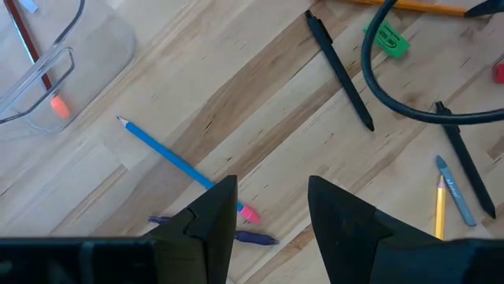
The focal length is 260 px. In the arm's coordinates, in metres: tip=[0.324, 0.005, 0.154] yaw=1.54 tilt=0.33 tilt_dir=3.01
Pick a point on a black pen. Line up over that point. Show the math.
Black pen: at (319, 31)
Going straight down, the gripper lands at: (258, 158)
Offset right in the image ≈ 0.064 m
Offset up in the image ≈ 0.137 m
Image right, in the arm's axes = (cos(yaw), sin(yaw)) = (cos(1.54), sin(1.54)) = (0.031, 1.000)
Image up, in the arm's axes = (-sin(yaw), cos(yaw)) = (-1.000, 0.031)
Move = offset right × image right + offset up × image up = 0.064 × (0.031, 1.000) + 0.137 × (-1.000, 0.031) = (-0.135, 0.068) m
Target = tip + move = (0.324, 0.005) + (-0.135, 0.068) = (0.189, 0.073) m
Length of the move = √((-0.135)² + 0.068²) = 0.151 m
Lined up already (within 0.02 m)? 0.151 ≥ 0.02, so no
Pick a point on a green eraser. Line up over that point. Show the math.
Green eraser: at (389, 39)
Going straight down, the gripper lands at: (258, 158)
Offset right in the image ≈ 0.141 m
Offset up in the image ≈ 0.129 m
Image right, in the arm's axes = (cos(yaw), sin(yaw)) = (cos(1.54), sin(1.54)) = (0.031, 1.000)
Image up, in the arm's axes = (-sin(yaw), cos(yaw)) = (-1.000, 0.031)
Move = offset right × image right + offset up × image up = 0.141 × (0.031, 1.000) + 0.129 × (-1.000, 0.031) = (-0.125, 0.145) m
Target = tip + move = (0.324, 0.005) + (-0.125, 0.145) = (0.199, 0.150) m
Length of the move = √((-0.125)² + 0.145²) = 0.191 m
Lined up already (within 0.02 m)? 0.191 ≥ 0.02, so no
